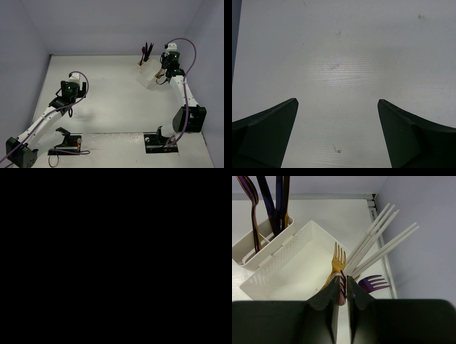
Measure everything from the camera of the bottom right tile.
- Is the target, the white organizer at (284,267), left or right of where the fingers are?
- left
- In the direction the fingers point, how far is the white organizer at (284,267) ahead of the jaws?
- 5.5 in
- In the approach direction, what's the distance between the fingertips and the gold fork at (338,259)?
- 1.8 in
